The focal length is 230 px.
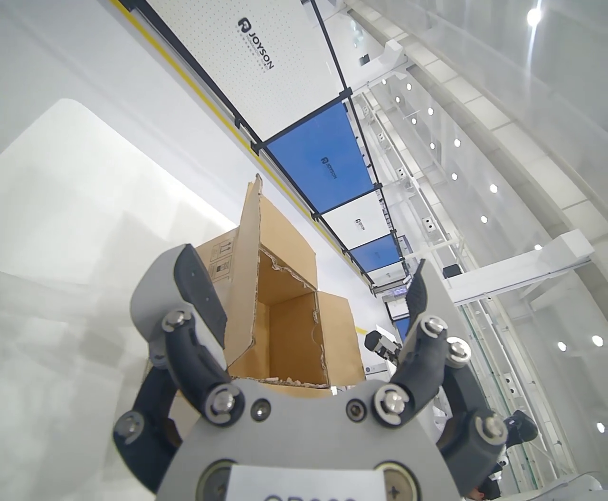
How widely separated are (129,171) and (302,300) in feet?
1.577

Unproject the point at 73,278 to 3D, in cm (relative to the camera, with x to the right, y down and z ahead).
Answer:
(-31.5, 3.7, 28.5)

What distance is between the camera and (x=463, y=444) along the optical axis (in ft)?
0.199

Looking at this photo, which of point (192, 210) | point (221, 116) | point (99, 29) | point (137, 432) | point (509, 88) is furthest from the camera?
point (509, 88)

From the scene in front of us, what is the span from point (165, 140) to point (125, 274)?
1.381 meters

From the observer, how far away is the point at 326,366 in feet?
1.668

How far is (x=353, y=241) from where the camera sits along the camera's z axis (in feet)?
13.927

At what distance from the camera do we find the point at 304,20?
1.687 m

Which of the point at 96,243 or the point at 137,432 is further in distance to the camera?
the point at 96,243

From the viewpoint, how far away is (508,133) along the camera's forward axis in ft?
15.354

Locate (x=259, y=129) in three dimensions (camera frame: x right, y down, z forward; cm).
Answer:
(-52.1, -128.4, 235.2)

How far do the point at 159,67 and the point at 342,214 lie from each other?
106.80 inches

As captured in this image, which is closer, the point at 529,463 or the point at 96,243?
the point at 96,243

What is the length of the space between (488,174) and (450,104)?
208.4cm

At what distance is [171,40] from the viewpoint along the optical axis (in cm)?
165.1

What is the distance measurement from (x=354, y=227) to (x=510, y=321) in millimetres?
5311

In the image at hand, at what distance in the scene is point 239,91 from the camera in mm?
2040

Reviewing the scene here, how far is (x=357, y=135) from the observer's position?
8.315ft

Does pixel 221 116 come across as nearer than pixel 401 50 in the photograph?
Yes

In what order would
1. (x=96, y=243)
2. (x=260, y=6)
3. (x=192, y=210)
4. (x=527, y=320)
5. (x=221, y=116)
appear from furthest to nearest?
(x=527, y=320), (x=221, y=116), (x=260, y=6), (x=192, y=210), (x=96, y=243)

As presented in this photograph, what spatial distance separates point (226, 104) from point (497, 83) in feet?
18.874

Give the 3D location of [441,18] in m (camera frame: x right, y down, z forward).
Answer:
(3.069, -5.417, 4.756)

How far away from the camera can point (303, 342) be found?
0.568 metres
